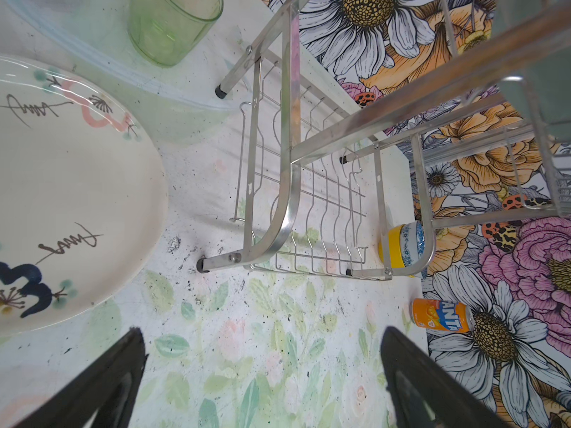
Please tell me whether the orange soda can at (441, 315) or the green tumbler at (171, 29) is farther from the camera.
The orange soda can, by depth.
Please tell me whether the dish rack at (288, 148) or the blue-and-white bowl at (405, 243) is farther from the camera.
The blue-and-white bowl, by depth.
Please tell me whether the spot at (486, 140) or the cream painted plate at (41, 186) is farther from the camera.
The spot at (486, 140), by depth.
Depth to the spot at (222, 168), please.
31.7 centimeters or so.
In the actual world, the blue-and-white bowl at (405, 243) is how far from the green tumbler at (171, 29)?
Looks like 52.3 centimeters.
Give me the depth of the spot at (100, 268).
It's 19.6 centimeters away.
